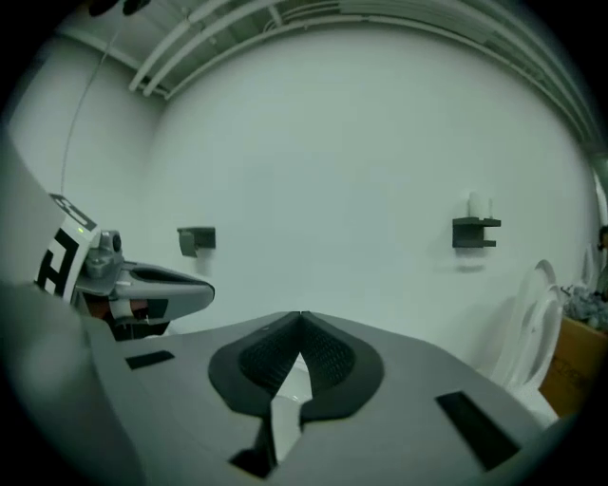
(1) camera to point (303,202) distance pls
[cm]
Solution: 49.6 centimeters
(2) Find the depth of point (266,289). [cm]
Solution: 54.6 centimeters
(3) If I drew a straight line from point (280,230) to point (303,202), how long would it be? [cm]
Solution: 13.0 centimeters
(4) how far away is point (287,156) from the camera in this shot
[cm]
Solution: 50.6 centimeters
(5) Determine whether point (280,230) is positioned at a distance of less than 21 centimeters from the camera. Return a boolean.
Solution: false
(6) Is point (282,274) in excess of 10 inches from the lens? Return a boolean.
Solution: true
